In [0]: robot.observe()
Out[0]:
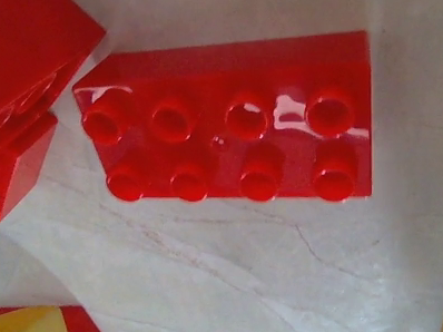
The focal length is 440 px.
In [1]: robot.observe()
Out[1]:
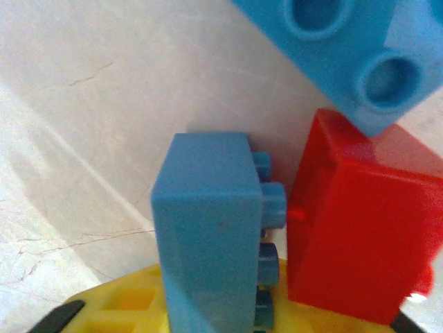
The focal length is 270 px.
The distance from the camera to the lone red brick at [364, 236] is 1.8 inches.
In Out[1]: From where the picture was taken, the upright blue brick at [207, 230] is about 1.9 inches away.
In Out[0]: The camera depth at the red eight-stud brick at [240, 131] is 3.4 inches.
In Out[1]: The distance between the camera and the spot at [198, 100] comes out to 2.8 inches.
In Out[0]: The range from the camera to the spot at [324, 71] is 3.2 inches.
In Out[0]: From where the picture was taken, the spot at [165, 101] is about 3.5 inches away.
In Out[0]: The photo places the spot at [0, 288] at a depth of 7.5 inches.
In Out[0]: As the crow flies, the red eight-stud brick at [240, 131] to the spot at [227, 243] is 2.4 inches.
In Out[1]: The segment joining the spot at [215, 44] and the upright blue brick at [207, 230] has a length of 1.7 inches.
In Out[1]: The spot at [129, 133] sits 3.2 inches from the camera.
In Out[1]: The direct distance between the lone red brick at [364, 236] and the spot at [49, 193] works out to 4.0 inches.
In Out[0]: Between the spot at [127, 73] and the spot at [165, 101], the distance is 0.6 inches.
